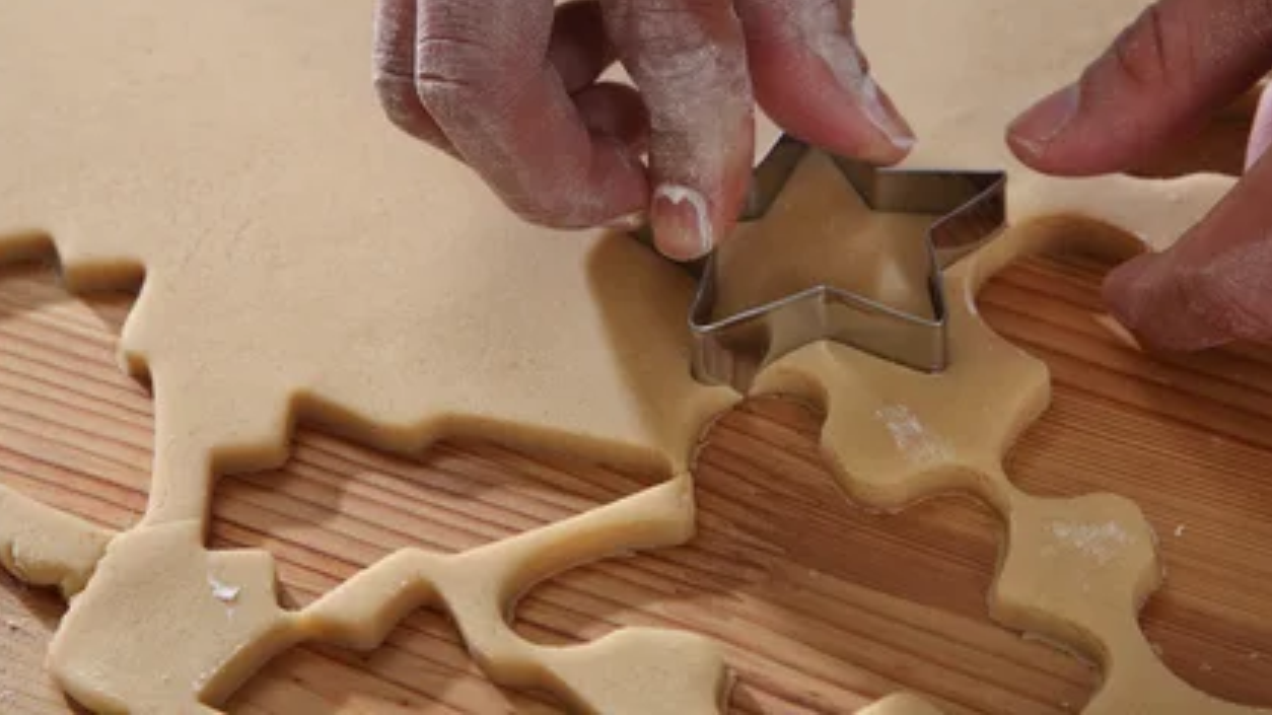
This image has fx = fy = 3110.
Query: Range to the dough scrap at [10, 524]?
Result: 53.4 centimetres
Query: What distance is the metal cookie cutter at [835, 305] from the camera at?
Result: 55.3 centimetres
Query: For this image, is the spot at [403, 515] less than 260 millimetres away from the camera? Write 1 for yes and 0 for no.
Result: 0
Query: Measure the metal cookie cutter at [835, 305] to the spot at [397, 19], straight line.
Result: 9.5 centimetres
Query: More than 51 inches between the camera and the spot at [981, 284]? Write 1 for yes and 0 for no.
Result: 0
